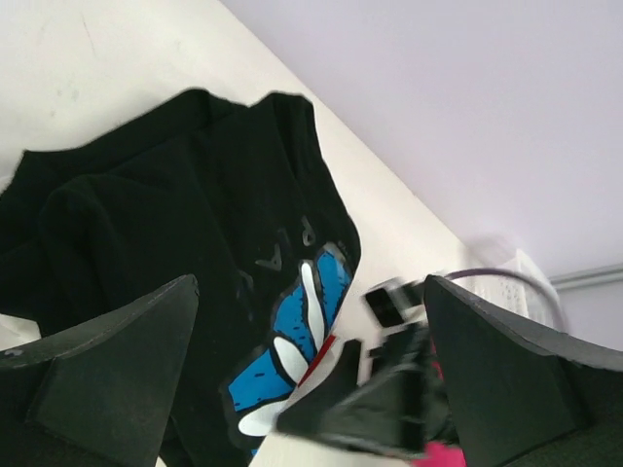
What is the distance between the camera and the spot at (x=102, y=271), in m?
0.236 m
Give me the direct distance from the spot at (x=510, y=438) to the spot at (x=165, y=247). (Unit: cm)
23.0 cm
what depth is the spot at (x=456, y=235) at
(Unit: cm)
79.8 cm
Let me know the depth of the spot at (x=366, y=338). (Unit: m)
0.475 m
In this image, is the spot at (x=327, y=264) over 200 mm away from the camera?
yes
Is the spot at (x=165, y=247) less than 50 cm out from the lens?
yes
